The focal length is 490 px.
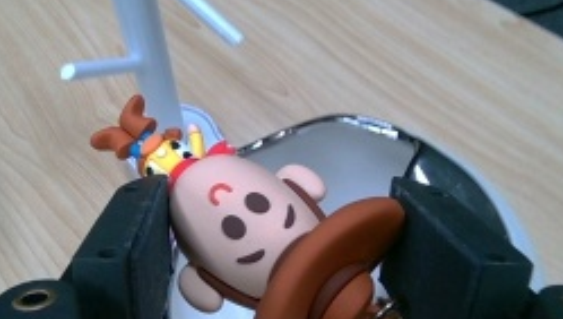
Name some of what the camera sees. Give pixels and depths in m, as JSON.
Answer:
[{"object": "bowl", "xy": [349, 154], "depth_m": 0.197}, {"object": "cowboy keychain", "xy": [270, 243], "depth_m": 0.095}]

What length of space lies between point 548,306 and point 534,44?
340 mm

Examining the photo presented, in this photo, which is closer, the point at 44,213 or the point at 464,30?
the point at 44,213

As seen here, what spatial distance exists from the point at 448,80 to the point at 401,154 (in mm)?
187

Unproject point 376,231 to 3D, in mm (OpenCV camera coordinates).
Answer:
(17, 14, 92)

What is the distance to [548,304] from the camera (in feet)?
0.228

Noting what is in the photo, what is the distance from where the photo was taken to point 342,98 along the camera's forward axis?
33.6 cm

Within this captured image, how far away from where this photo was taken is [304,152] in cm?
20.6

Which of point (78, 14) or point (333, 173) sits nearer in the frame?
point (333, 173)

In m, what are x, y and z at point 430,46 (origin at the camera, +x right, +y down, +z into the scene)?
(0.104, -0.079, 0.363)

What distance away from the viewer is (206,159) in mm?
112

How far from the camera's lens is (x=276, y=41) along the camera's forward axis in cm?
37.0

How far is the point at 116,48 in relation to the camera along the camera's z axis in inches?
14.54

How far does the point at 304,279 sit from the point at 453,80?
0.291 meters

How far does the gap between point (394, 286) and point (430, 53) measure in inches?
11.41

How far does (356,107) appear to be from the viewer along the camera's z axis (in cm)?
33.1

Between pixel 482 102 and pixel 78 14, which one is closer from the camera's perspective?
pixel 482 102

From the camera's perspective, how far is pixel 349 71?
0.351 m
